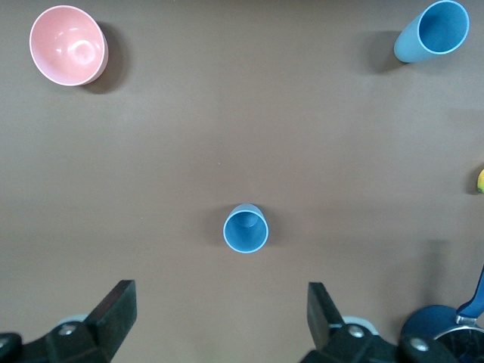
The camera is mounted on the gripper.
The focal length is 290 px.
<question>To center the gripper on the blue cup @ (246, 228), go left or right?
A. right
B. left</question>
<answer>A.</answer>
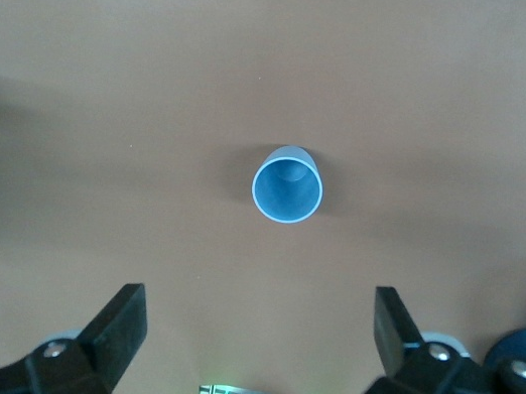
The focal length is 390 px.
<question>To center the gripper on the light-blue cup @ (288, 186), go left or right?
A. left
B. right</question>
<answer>B.</answer>
